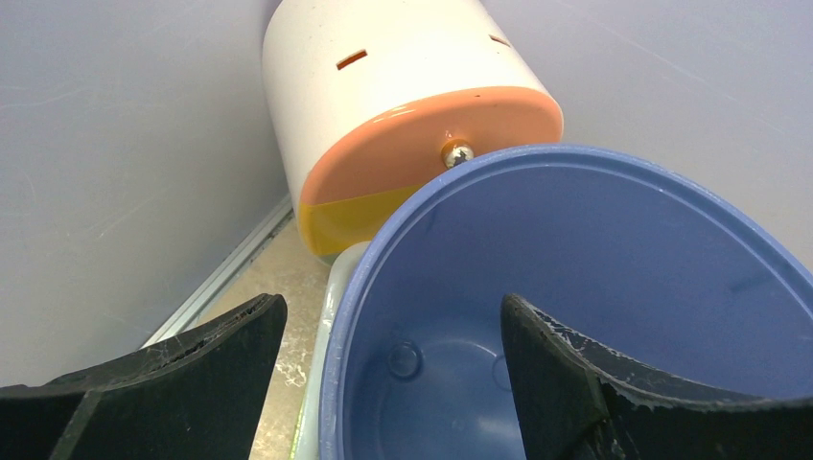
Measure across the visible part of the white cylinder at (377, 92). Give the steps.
Actual size ≈ 19.3 cm
Opposite edges: (279, 143), (499, 30)
Size in pixels = sqrt((499 - 279)^2 + (143 - 30)^2) = 247 px
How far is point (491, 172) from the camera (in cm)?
20.3
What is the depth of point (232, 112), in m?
0.37
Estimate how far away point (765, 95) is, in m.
0.34
